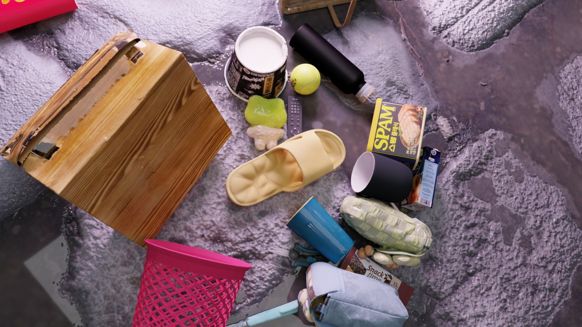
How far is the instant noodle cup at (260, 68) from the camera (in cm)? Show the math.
Edge pixels: (247, 28), (247, 101)
Actual span across the view ≈ 15.1 cm
Span in pixels = 101 − 28 = 73 px
Focal length ≈ 420 px
Distance from the camera = focal length × actual span ÷ span in pixels = 420 × 15.1 ÷ 73 = 86.9 cm
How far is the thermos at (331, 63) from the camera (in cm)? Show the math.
Edge pixels: (295, 32), (369, 96)
Actual span across the view ≈ 21.5 cm
Span in pixels = √((369 − 295)² + (96 − 32)²) = 98 px
Distance from the camera = focal length × actual span ÷ span in pixels = 420 × 21.5 ÷ 98 = 92.1 cm
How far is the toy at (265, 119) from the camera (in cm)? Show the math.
Edge pixels: (259, 95), (259, 150)
Actual span across the view ≈ 11.4 cm
Span in pixels = 150 − 95 = 55 px
Distance from the camera = focal length × actual span ÷ span in pixels = 420 × 11.4 ÷ 55 = 87.1 cm
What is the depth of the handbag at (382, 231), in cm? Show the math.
Edge pixels: (339, 207), (428, 249)
Actual span across the view ≈ 19.4 cm
Span in pixels = √((428 − 339)² + (249 − 207)²) = 98 px
Distance from the camera = focal length × actual span ÷ span in pixels = 420 × 19.4 ÷ 98 = 83.1 cm
